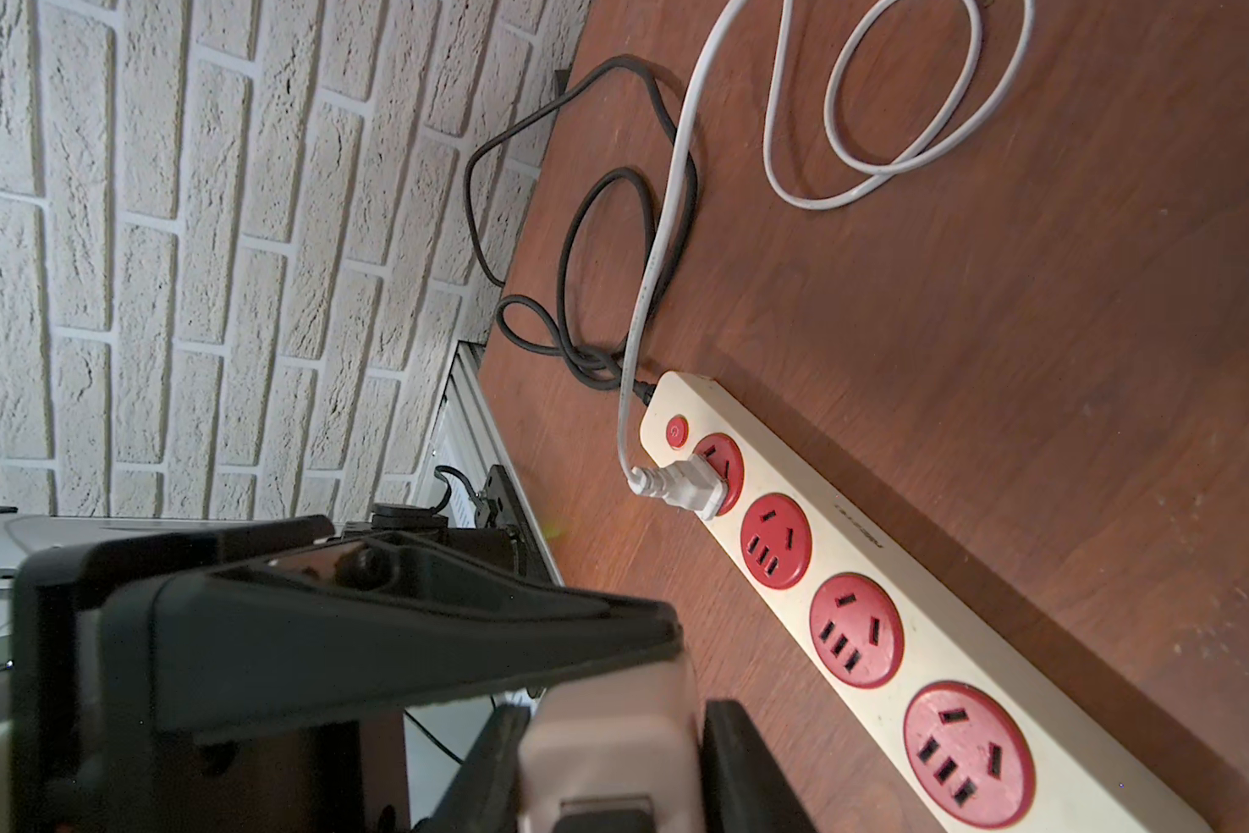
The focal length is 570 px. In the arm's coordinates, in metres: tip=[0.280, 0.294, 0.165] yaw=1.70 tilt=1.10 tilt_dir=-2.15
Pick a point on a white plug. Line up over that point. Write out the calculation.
White plug: at (688, 485)
Spot straight below the gripper: (1038, 631)
Gap right in the picture ~ -0.117 m
Gap up in the picture ~ 0.044 m
Picture right, in the arm's axes = (cos(yaw), sin(yaw)) = (cos(1.70), sin(1.70)) = (-0.129, 0.992)
Picture up, in the arm's axes = (-sin(yaw), cos(yaw)) = (-0.992, -0.129)
Move = gap right * picture right + gap up * picture up = -0.117 * (-0.129, 0.992) + 0.044 * (-0.992, -0.129) = (-0.029, -0.122) m
New position = tip + move = (0.280, 0.294) + (-0.029, -0.122) = (0.251, 0.172) m
Length of the move = sqrt((-0.029)**2 + (-0.122)**2) = 0.125 m
Already lined up (within 0.02 m)? 0.125 >= 0.02, so no
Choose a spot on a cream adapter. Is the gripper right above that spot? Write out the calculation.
Cream adapter: at (595, 793)
Spot straight below the gripper: (1038, 631)
Gap right in the picture ~ 0.021 m (as if seen from straight overhead; perspective puts the point's pixel left of the landing spot)
Gap up in the picture ~ 0.003 m
Picture right, in the arm's axes = (cos(yaw), sin(yaw)) = (cos(1.70), sin(1.70)) = (-0.129, 0.992)
Picture up, in the arm's axes = (-sin(yaw), cos(yaw)) = (-0.992, -0.129)
Move = gap right * picture right + gap up * picture up = 0.021 * (-0.129, 0.992) + 0.003 * (-0.992, -0.129) = (-0.006, 0.020) m
New position = tip + move = (0.280, 0.294) + (-0.006, 0.020) = (0.274, 0.314) m
Length of the move = sqrt((-0.006)**2 + 0.020**2) = 0.021 m
Lined up (within 0.02 m)? 0.021 >= 0.02, so no
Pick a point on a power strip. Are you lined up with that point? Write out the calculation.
Power strip: at (848, 523)
Spot straight below the gripper: (1038, 631)
Gap right in the picture ~ -0.054 m
Gap up in the picture ~ 0.030 m
Picture right, in the arm's axes = (cos(yaw), sin(yaw)) = (cos(1.70), sin(1.70)) = (-0.129, 0.992)
Picture up, in the arm's axes = (-sin(yaw), cos(yaw)) = (-0.992, -0.129)
Move = gap right * picture right + gap up * picture up = -0.054 * (-0.129, 0.992) + 0.030 * (-0.992, -0.129) = (-0.023, -0.057) m
New position = tip + move = (0.280, 0.294) + (-0.023, -0.057) = (0.257, 0.237) m
Length of the move = sqrt((-0.023)**2 + (-0.057)**2) = 0.061 m
Lined up (within 0.02 m)? 0.061 >= 0.02, so no
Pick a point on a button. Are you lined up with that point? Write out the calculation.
Button: at (675, 430)
Spot straight below the gripper: (1038, 631)
Gap right in the picture ~ -0.149 m
Gap up in the picture ~ 0.073 m
Picture right, in the arm's axes = (cos(yaw), sin(yaw)) = (cos(1.70), sin(1.70)) = (-0.129, 0.992)
Picture up, in the arm's axes = (-sin(yaw), cos(yaw)) = (-0.992, -0.129)
Move = gap right * picture right + gap up * picture up = -0.149 * (-0.129, 0.992) + 0.073 * (-0.992, -0.129) = (-0.053, -0.157) m
New position = tip + move = (0.280, 0.294) + (-0.053, -0.157) = (0.227, 0.137) m
Length of the move = sqrt((-0.053)**2 + (-0.157)**2) = 0.166 m
Lined up (within 0.02 m)? 0.166 >= 0.02, so no
